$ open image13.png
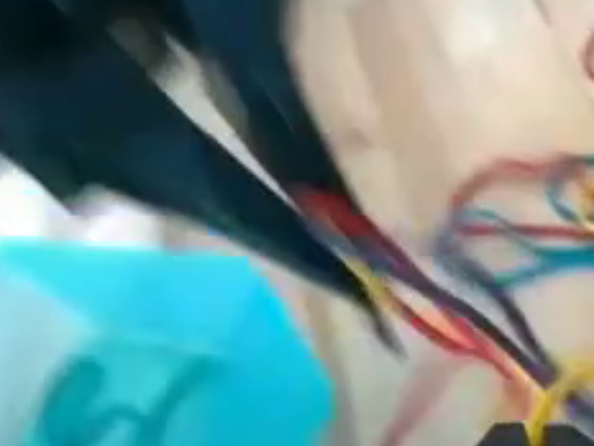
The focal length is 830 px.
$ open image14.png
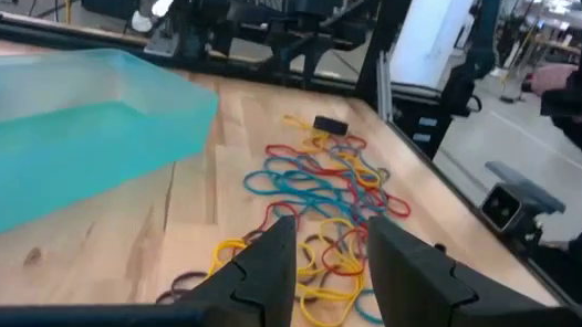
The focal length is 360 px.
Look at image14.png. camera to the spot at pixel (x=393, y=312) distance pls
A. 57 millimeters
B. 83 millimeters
B. 83 millimeters
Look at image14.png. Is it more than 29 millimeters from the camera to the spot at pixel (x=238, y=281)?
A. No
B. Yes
B. Yes
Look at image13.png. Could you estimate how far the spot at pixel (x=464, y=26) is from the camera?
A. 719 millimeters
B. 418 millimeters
B. 418 millimeters
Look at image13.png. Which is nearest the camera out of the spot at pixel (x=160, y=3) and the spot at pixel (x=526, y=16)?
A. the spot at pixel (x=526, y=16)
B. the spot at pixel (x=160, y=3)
B. the spot at pixel (x=160, y=3)
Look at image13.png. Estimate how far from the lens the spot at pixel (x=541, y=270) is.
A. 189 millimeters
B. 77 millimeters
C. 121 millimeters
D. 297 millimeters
D. 297 millimeters
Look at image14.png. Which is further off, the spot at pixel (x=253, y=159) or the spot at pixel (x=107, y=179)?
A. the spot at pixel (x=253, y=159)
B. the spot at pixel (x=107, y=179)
A. the spot at pixel (x=253, y=159)
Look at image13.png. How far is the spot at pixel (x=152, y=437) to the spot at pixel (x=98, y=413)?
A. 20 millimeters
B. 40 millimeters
B. 40 millimeters
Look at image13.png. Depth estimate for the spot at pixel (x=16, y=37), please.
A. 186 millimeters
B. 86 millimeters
A. 186 millimeters
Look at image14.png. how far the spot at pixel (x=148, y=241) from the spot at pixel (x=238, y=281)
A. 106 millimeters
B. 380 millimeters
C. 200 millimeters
C. 200 millimeters
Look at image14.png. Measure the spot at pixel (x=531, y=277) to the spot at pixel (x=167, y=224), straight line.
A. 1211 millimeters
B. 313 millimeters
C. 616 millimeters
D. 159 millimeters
B. 313 millimeters
